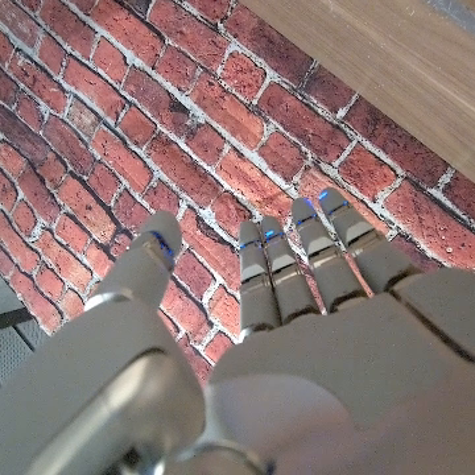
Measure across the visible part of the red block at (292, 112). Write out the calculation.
Actual size ≈ 17.7 cm
Edges: (265, 90), (340, 152)
Size in pixels = sqrt((340 - 265)^2 + (152 - 90)^2) = 97 px
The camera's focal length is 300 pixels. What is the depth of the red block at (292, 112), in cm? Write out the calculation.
Depth = focal length * actual size / size in pixels = 300 * 17.7 / 97 = 54.7 cm
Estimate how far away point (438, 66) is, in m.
0.295
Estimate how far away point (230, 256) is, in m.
0.575
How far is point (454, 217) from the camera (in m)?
0.483
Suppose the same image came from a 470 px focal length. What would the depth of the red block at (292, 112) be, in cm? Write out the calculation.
Depth = focal length * actual size / size in pixels = 470 * 17.7 / 97 = 85.8 cm
